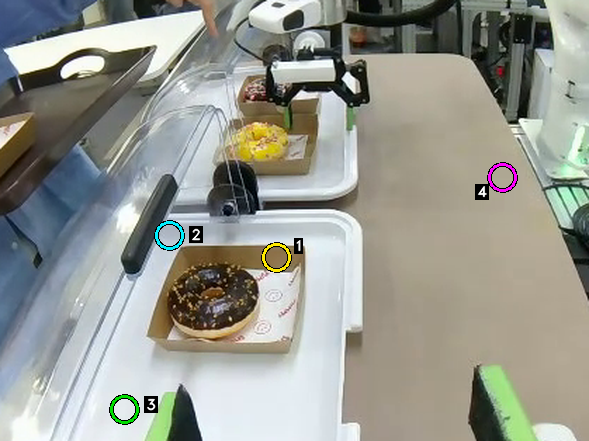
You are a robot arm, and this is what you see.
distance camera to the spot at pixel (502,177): 67.1 cm.
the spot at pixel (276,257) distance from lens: 55.0 cm.
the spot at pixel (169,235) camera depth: 60.7 cm.
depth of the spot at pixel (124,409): 43.3 cm.
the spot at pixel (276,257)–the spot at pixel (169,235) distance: 14.6 cm.
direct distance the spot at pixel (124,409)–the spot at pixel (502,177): 55.9 cm.
